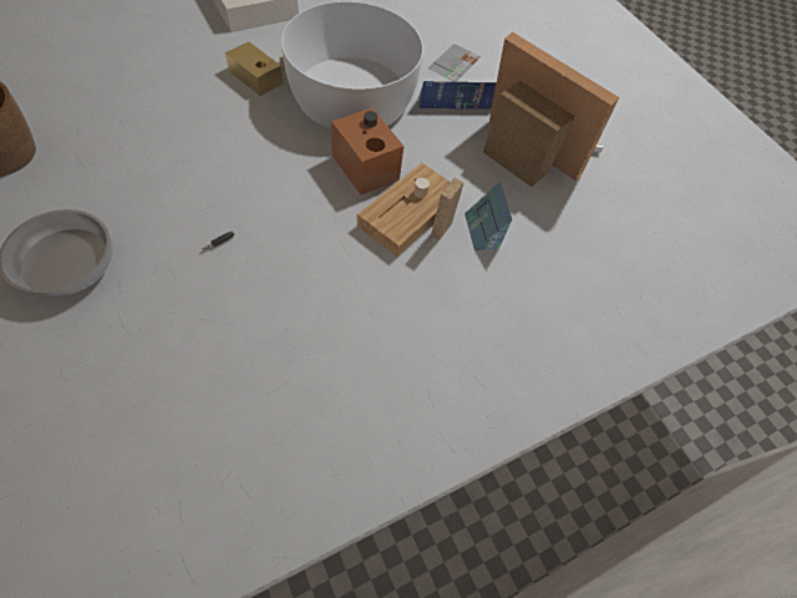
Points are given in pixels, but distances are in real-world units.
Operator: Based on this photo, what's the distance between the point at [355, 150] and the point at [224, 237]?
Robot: 193 mm
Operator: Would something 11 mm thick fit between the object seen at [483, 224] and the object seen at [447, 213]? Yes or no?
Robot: yes
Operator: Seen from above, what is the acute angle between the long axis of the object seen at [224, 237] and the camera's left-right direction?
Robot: 40°
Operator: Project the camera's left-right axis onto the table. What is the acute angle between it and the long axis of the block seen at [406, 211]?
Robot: 49°
